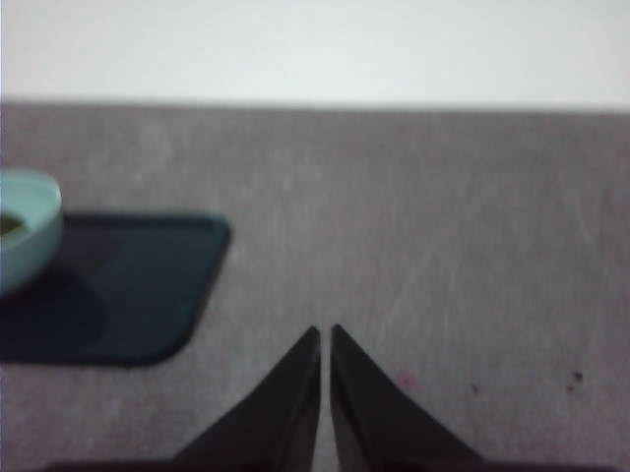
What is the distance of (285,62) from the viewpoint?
0.662 m

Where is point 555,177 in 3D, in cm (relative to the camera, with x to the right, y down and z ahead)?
(25.0, -6.2, 47.9)

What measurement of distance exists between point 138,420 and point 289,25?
568 millimetres

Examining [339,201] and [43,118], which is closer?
[339,201]

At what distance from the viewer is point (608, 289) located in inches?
12.75

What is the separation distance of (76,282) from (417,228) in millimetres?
272

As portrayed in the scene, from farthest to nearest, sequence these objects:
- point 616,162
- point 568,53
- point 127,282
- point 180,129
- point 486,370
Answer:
point 568,53 > point 180,129 > point 616,162 > point 127,282 > point 486,370

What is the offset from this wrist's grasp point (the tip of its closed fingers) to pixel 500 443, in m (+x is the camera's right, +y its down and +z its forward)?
(0.087, 0.075, 0.099)

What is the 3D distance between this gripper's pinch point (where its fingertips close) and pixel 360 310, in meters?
0.181

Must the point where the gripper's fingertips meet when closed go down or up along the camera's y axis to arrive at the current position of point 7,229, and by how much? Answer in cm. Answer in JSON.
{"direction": "up", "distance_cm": 3.3}

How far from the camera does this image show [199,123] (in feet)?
1.998

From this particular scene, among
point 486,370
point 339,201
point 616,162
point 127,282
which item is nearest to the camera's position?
point 486,370

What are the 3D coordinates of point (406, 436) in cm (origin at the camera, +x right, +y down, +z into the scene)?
(1.3, 3.2, 7.1)

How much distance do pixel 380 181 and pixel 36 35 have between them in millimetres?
568

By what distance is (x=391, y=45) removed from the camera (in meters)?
0.645

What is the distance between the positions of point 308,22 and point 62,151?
0.368m

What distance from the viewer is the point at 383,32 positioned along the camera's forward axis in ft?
2.089

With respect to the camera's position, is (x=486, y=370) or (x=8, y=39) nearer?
(x=486, y=370)

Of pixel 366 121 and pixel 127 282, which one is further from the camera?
pixel 366 121

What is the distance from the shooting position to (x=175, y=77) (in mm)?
678

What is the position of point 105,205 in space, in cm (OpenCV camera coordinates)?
(-20.2, -2.8, 41.6)

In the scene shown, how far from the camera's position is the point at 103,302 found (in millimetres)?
301

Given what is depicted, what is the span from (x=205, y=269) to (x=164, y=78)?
18.31 inches

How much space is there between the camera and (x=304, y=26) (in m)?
0.635

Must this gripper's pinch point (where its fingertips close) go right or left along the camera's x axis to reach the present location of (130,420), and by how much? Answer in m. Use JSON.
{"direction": "left", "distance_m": 0.100}

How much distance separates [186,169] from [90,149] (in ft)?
0.446

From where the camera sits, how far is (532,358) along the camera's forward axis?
10.56 inches
